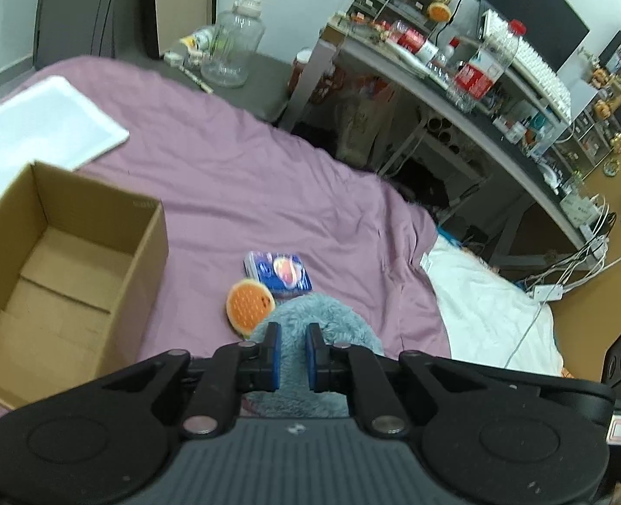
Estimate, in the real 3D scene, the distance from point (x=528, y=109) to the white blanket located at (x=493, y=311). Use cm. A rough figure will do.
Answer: 70
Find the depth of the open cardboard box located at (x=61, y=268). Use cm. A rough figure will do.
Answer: 25
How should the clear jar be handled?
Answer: grip its sides gently, keep it upright
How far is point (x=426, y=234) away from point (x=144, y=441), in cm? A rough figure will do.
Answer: 59
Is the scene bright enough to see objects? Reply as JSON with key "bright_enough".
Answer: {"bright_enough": true}
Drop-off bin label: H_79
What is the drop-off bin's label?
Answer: H_79
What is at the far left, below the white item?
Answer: an open cardboard box
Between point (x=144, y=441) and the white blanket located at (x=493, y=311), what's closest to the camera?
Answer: point (x=144, y=441)
